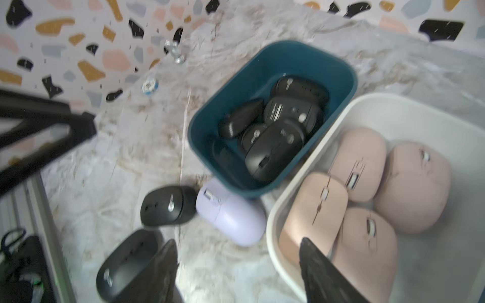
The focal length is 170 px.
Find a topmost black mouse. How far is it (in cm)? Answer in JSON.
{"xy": [236, 122], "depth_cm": 26.7}
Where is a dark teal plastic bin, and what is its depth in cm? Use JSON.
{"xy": [287, 57], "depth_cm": 30.3}
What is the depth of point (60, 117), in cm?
11.0
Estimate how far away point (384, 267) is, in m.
0.174
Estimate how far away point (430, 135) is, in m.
0.213
